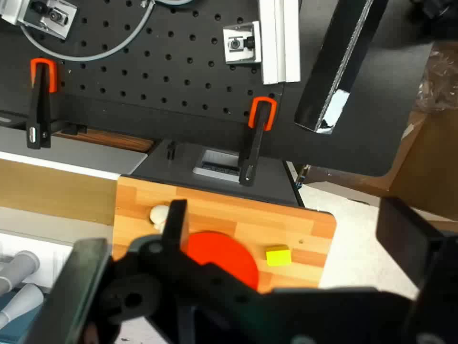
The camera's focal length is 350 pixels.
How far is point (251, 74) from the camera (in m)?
0.41
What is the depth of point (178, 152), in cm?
81.4
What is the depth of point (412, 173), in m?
1.07
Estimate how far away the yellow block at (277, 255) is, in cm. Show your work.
Actual size ≈ 4.4 cm
Endpoints: (266, 257), (290, 254)
Apparent size = sqrt((290 - 266)^2 + (257 - 254)^2) = 24 px
Distance = focal length * actual size / apparent size = 350 * 4.4 / 24 = 64.2 cm
